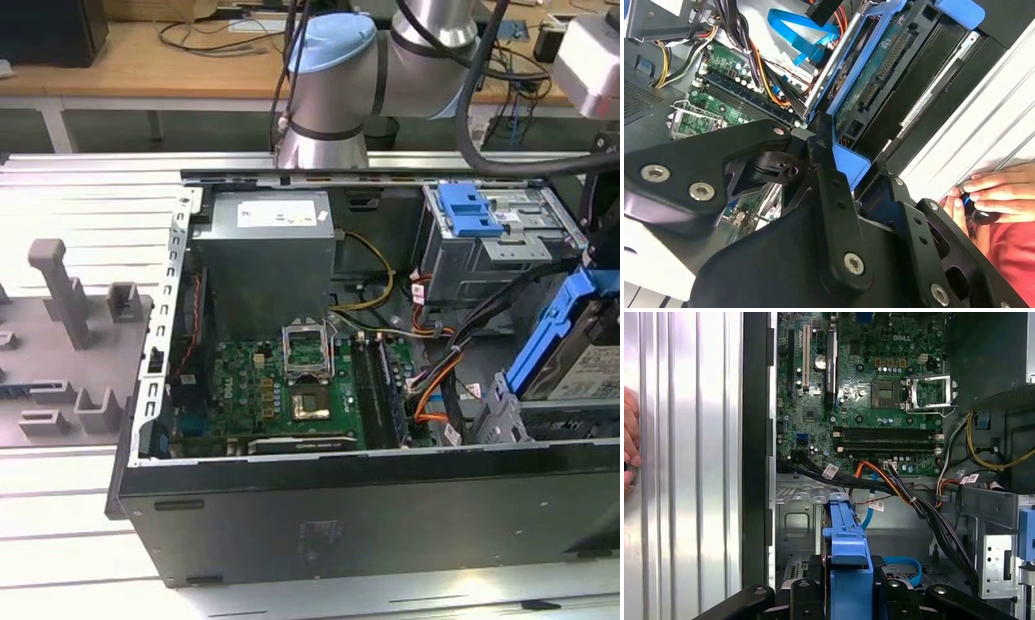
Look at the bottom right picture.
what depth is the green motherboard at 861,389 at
In this image, the depth of the green motherboard at 861,389 is roughly 371 mm.
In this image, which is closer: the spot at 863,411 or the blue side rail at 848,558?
Depth-wise, of the spot at 863,411 and the blue side rail at 848,558, the nearer is the blue side rail at 848,558.
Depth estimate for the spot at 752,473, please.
From the lens, the spot at 752,473 is about 208 mm away.
